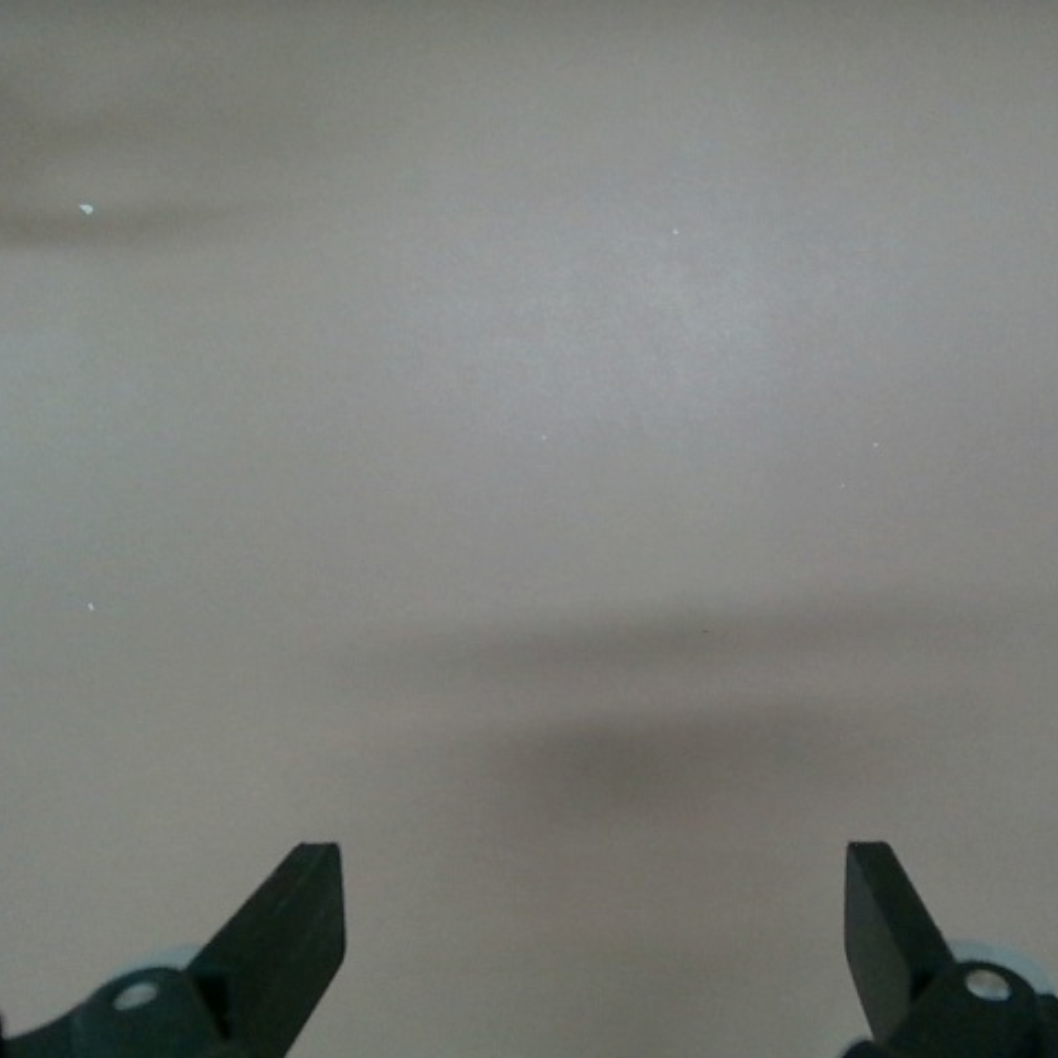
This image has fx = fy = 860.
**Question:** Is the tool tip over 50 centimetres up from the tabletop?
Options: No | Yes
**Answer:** No

